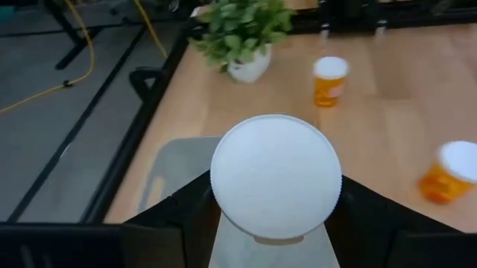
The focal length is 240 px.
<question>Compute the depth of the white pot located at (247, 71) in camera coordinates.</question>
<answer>Looking through the camera, the white pot located at (247, 71) is about 40.6 cm away.</answer>
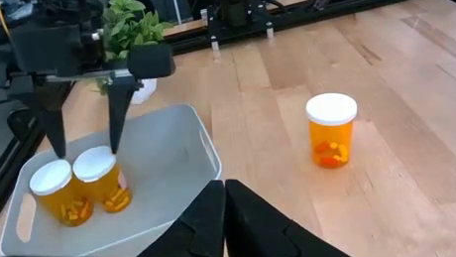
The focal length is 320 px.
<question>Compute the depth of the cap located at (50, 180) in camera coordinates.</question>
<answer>Looking through the camera, the cap located at (50, 180) is about 33.4 cm away.</answer>
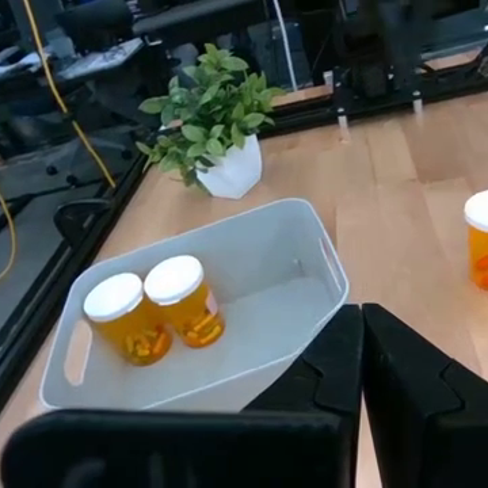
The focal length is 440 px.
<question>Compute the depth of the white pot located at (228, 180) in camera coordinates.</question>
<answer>Looking through the camera, the white pot located at (228, 180) is about 50.2 cm away.</answer>
